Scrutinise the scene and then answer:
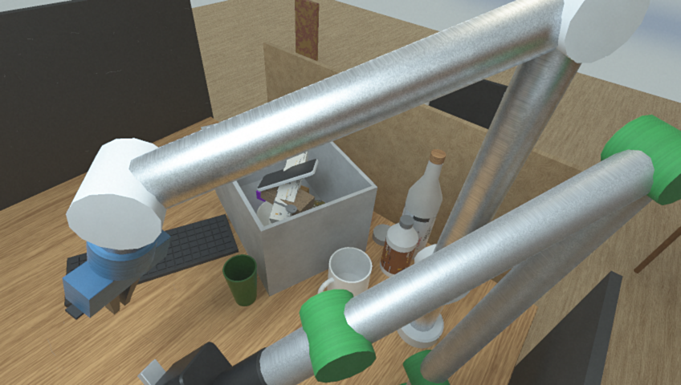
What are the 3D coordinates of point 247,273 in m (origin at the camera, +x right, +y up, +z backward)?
(-0.200, -0.176, -0.766)

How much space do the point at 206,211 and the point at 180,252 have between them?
6.07 inches

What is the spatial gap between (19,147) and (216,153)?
2.951 ft

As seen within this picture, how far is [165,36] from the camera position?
3.416 feet

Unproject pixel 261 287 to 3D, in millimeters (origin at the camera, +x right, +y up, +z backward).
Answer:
(-179, -215, -803)

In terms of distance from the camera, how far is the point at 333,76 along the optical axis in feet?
1.06

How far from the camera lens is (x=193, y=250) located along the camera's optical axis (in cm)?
84.4

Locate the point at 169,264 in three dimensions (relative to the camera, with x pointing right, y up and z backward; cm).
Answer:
(-39.2, -16.4, -81.1)

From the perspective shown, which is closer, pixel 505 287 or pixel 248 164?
pixel 248 164

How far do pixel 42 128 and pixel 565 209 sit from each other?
1.14 meters

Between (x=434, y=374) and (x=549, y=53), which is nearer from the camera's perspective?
(x=549, y=53)

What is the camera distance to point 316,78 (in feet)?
4.22

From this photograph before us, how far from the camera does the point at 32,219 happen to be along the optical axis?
901 mm

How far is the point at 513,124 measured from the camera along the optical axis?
0.40m

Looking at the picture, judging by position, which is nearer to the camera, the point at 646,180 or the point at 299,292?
the point at 646,180

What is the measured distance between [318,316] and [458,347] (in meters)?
0.25

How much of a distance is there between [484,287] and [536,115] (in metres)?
0.57

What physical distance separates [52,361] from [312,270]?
0.52 metres

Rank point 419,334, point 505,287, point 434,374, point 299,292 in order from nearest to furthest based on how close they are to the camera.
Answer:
1. point 505,287
2. point 434,374
3. point 419,334
4. point 299,292

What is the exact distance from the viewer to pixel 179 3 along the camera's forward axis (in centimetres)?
103.0

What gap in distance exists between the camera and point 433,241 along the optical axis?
1.34m

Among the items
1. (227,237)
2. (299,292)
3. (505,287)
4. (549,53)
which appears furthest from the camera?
(227,237)

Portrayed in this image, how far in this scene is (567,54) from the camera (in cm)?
32.3
